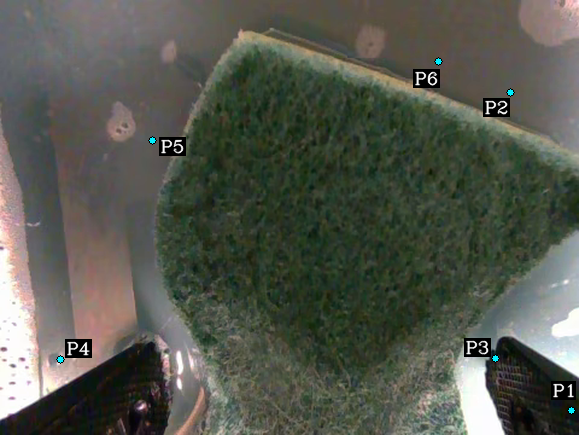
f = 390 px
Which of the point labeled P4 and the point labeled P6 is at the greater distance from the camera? My answer is the point labeled P4.
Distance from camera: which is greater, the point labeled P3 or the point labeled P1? That's the point labeled P3.
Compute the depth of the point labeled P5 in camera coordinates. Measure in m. About 0.08m from the camera.
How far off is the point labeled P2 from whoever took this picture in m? Close to 0.08m.
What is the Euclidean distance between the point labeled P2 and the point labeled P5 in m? roughly 0.07m
